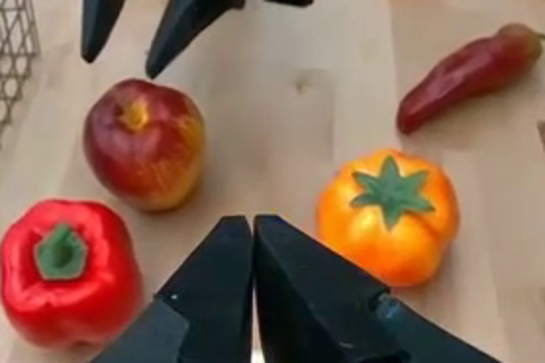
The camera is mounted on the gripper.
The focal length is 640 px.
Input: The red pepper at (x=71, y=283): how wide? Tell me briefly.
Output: Maybe 2.8 inches.
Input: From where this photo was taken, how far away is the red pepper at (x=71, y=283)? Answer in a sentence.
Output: It's 12.8 inches away.
